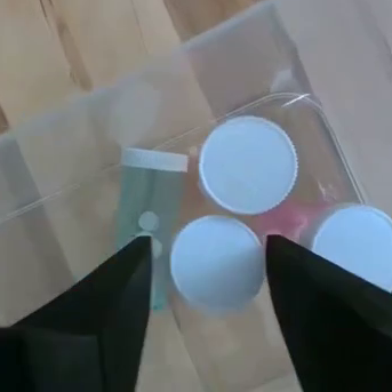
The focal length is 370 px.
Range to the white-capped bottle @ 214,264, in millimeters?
99
